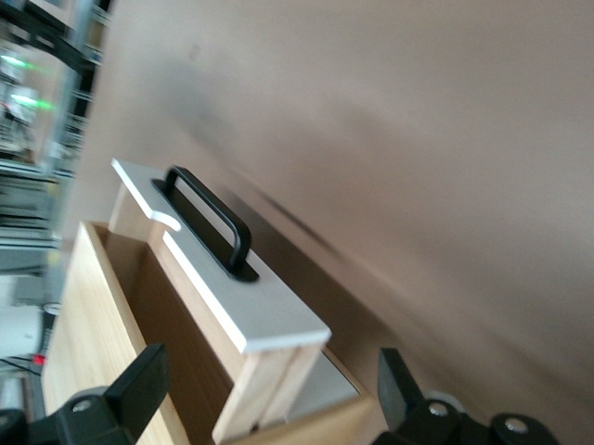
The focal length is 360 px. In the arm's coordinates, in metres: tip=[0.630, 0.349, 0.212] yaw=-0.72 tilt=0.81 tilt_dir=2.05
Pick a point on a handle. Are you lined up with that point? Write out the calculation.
Handle: pixel (234, 263)
Going straight down, the gripper lands at: (455, 315)
Offset right in the image: about -0.106 m
Offset up in the image: about 0.047 m
Image right, in the arm's axes = (cos(yaw), sin(yaw)) = (cos(-0.72), sin(-0.72)) = (0.752, -0.659)
Image up, in the arm's axes = (-sin(yaw), cos(yaw)) = (0.659, 0.752)
Move = offset right * image right + offset up * image up = -0.106 * (0.752, -0.659) + 0.047 * (0.659, 0.752) = (-0.049, 0.105) m
New position = tip + move = (0.630, 0.349) + (-0.049, 0.105) = (0.581, 0.454) m
Distance to move = sqrt((-0.049)^2 + 0.105^2) = 0.116 m
Lined up (within 0.02 m)? 0.116 >= 0.02, so no
